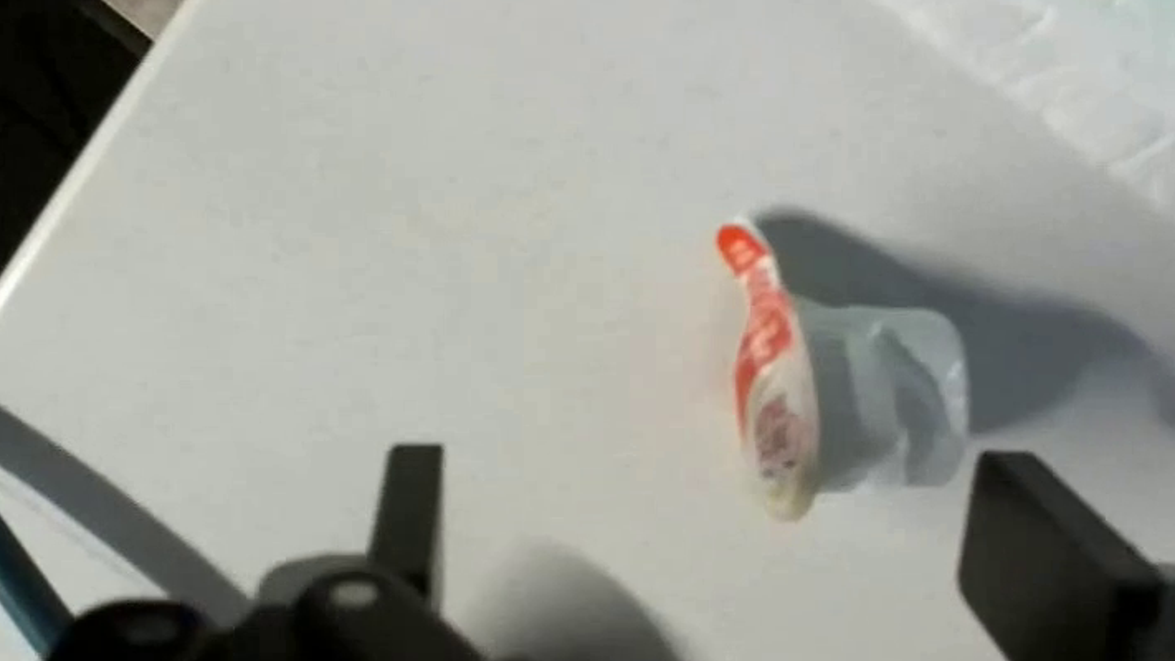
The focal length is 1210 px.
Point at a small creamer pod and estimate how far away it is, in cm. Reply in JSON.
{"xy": [868, 400], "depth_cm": 17.0}
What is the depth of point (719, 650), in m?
0.22
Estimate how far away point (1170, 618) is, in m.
0.12
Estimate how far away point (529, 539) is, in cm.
21.4
